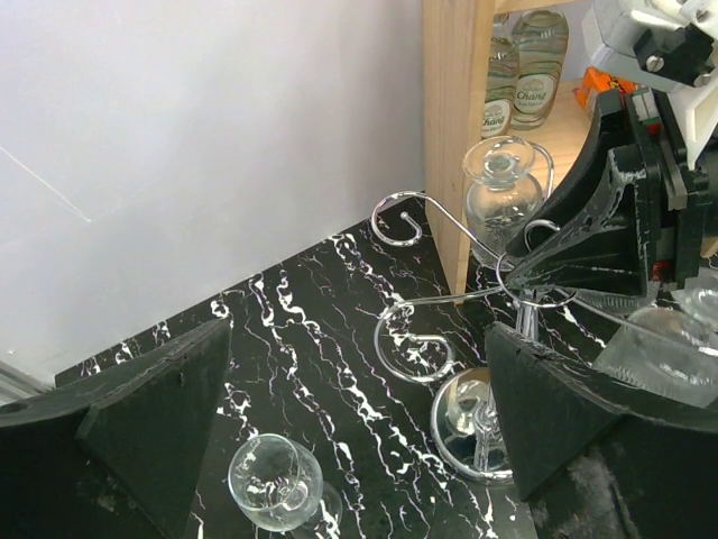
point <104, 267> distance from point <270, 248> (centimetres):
24.6
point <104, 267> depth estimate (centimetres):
59.9
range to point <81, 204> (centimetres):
52.3
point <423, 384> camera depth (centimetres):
60.2
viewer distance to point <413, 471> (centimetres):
53.7
